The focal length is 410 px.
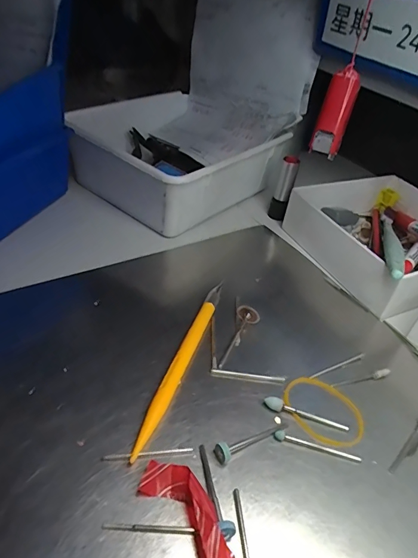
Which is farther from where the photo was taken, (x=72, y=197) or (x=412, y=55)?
(x=72, y=197)

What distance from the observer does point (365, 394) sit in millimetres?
304

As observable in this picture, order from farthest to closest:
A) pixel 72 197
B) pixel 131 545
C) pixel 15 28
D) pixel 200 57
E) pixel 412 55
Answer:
pixel 200 57, pixel 72 197, pixel 15 28, pixel 412 55, pixel 131 545

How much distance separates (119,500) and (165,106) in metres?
0.40

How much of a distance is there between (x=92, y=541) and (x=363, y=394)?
213 mm

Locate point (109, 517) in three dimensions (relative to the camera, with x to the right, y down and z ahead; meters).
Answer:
(-0.043, 0.103, 0.177)

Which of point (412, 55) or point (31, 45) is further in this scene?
point (31, 45)

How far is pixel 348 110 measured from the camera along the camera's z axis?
0.23 meters

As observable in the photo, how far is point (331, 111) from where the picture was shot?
22.6 centimetres

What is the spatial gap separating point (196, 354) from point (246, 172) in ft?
0.65

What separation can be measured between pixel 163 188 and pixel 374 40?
0.617 ft

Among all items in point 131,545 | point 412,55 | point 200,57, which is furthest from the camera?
point 200,57

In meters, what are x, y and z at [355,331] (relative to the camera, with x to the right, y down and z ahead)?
(0.113, 0.040, 0.315)

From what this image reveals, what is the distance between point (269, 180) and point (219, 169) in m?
0.12

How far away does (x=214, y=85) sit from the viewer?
448 millimetres

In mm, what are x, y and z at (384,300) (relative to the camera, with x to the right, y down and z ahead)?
(126, 15, 294)

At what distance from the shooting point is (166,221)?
34.1 cm

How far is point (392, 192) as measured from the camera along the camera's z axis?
419mm

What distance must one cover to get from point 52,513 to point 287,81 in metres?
0.38

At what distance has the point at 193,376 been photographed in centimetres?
23.7

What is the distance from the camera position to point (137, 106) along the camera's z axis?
0.42 m

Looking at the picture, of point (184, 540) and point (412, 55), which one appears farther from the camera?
point (412, 55)

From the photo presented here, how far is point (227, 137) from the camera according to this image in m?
0.44
